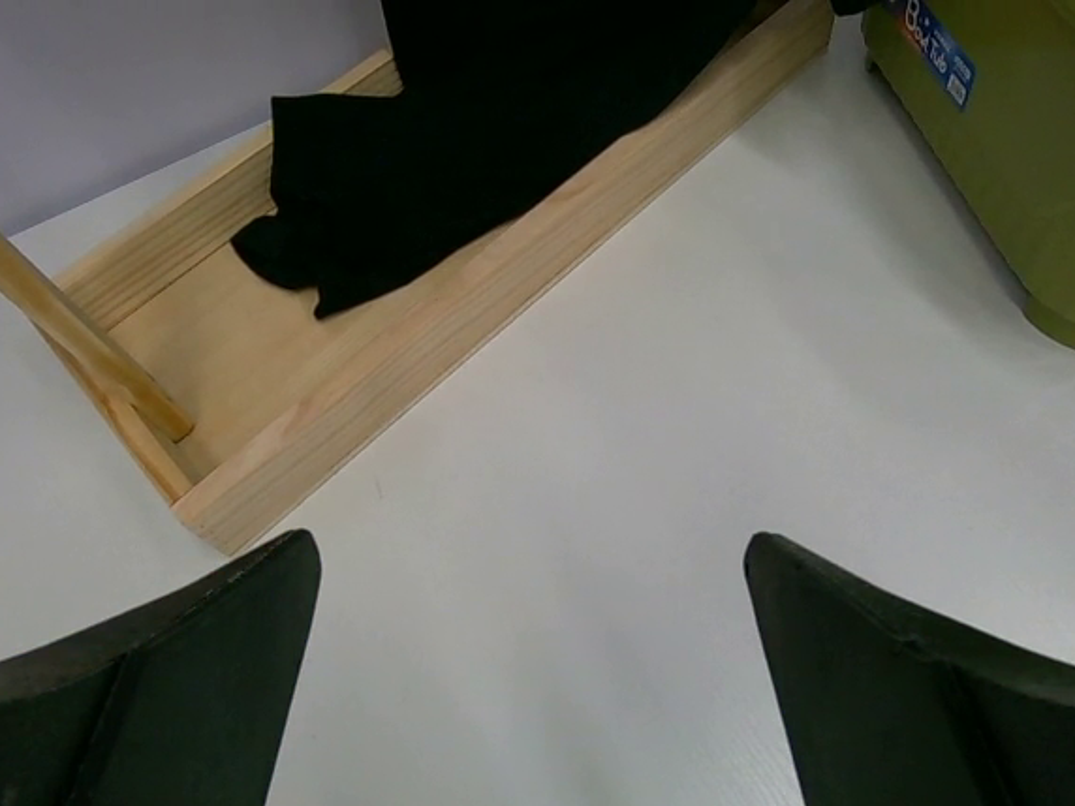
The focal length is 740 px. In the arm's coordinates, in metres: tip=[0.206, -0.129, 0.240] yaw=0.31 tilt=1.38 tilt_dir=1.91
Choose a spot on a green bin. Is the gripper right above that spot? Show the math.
Green bin: at (1053, 209)
Where the gripper would land: (614, 734)
Gap right in the picture ≈ 0.237 m
Gap up in the picture ≈ 0.235 m
Picture right, in the arm's axes = (cos(yaw), sin(yaw)) = (cos(0.31), sin(0.31)) = (0.952, 0.305)
Picture up, in the arm's axes = (-sin(yaw), cos(yaw)) = (-0.305, 0.952)
Move = gap right · picture right + gap up · picture up = 0.237 · (0.952, 0.305) + 0.235 · (-0.305, 0.952) = (0.154, 0.296) m
Goal = tip + move = (0.206, -0.129) + (0.154, 0.296) = (0.360, 0.167) m
Distance to move = √(0.154² + 0.296²) = 0.334 m
Lined up (within 0.02 m)? 0.334 ≥ 0.02, so no
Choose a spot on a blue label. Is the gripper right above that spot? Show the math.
Blue label: at (940, 46)
Where the gripper would land: (614, 734)
Gap right in the picture ≈ 0.210 m
Gap up in the picture ≈ 0.360 m
Picture right, in the arm's axes = (cos(yaw), sin(yaw)) = (cos(0.31), sin(0.31)) = (0.952, 0.305)
Picture up, in the arm's axes = (-sin(yaw), cos(yaw)) = (-0.305, 0.952)
Move = gap right · picture right + gap up · picture up = 0.210 · (0.952, 0.305) + 0.360 · (-0.305, 0.952) = (0.090, 0.407) m
Goal = tip + move = (0.206, -0.129) + (0.090, 0.407) = (0.296, 0.278) m
Distance to move = √(0.090² + 0.407²) = 0.417 m
Lined up (within 0.02 m)? 0.417 ≥ 0.02, so no
